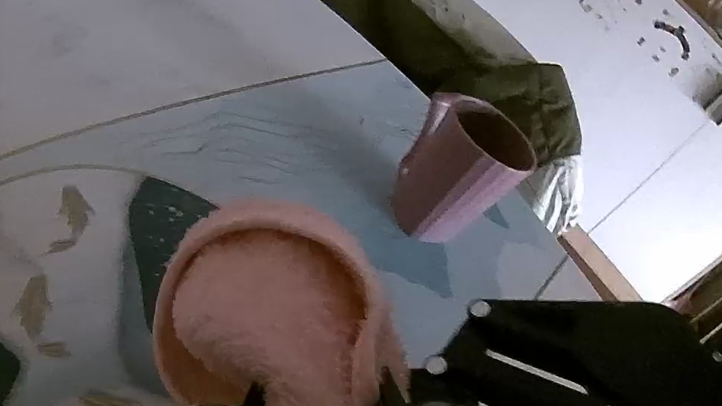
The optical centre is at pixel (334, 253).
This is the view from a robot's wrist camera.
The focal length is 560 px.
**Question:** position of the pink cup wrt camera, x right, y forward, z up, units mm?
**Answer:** [97, 364, 62]

